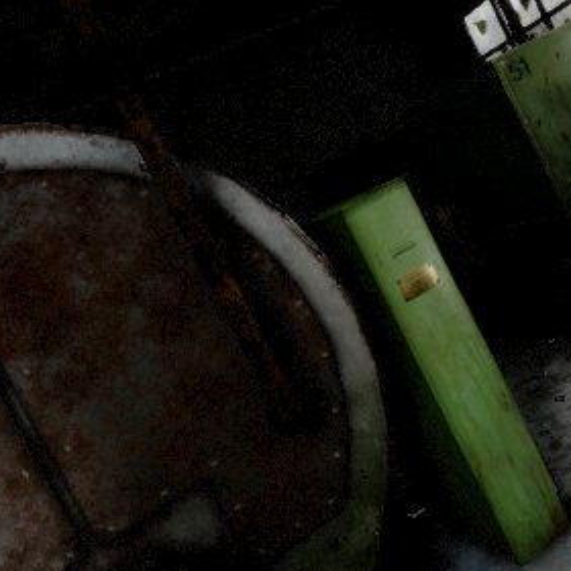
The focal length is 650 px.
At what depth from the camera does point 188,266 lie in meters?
3.53

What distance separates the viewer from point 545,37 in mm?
6095

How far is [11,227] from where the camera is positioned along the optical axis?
3.30m

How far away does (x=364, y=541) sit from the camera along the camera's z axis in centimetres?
379

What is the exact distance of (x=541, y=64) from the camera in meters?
6.07

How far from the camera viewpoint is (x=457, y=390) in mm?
4011

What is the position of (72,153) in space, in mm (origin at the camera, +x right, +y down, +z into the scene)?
(-1115, -703, 3428)

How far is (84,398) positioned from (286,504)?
1220 millimetres

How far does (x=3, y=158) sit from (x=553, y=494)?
379cm

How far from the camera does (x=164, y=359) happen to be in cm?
348

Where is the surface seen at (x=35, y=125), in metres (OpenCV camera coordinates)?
(-1.30, -0.85, 3.39)

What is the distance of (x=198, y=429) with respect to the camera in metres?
3.52

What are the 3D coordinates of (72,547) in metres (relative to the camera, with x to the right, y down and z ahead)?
(-1.04, 1.27, 3.34)

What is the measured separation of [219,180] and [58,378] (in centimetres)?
133

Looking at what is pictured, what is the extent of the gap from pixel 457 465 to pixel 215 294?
205 centimetres

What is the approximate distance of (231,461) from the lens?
11.7 feet
